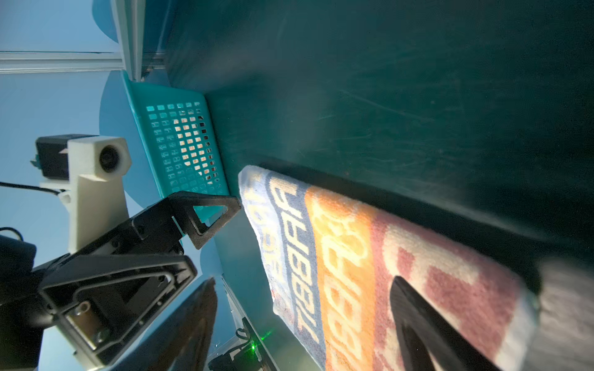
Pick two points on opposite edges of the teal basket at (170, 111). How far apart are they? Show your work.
Physical size ≈ 10.5 cm
Opposite edges: (142, 142), (211, 123)
Size in pixels = √((211 - 142)² + (142 - 123)²) = 72 px
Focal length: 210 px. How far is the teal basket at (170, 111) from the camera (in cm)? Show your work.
Depth = focal length × physical size / size in pixels = 210 × 10.5 / 72 = 30.6 cm
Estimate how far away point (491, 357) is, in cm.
8.9
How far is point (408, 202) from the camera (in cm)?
11.9
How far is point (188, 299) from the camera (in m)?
0.078
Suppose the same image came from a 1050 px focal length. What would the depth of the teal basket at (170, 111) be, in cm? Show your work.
Depth = focal length × physical size / size in pixels = 1050 × 10.5 / 72 = 153.1 cm
